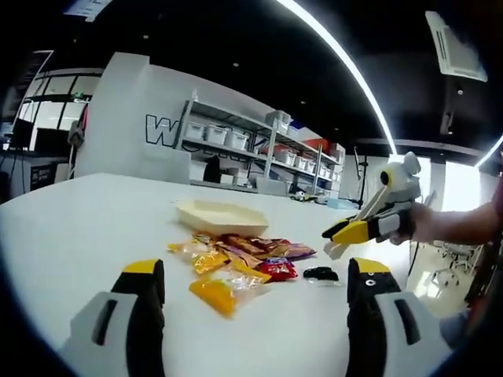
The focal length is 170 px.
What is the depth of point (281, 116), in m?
2.957
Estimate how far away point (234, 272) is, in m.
0.152
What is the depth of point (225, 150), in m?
2.547
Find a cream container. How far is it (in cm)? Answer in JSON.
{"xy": [222, 216], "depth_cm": 42.3}
